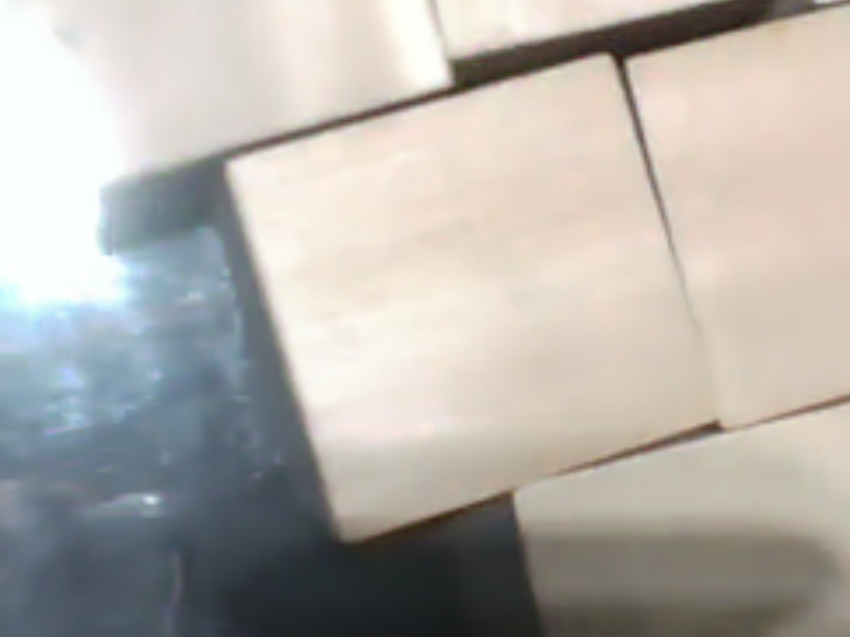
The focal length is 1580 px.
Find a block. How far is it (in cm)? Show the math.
Pixel: (477, 313)
Edge pixels: (286, 353), (665, 242)
Size in pixels = √((665 − 286)² + (353 − 242)²) = 395 px
Actual size ≈ 5.9 cm
Depth = focal length × actual size ÷ size in pixels = 1580 × 5.9 ÷ 395 = 23.6 cm
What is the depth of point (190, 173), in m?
0.231
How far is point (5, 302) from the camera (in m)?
0.276
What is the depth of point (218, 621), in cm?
28.1
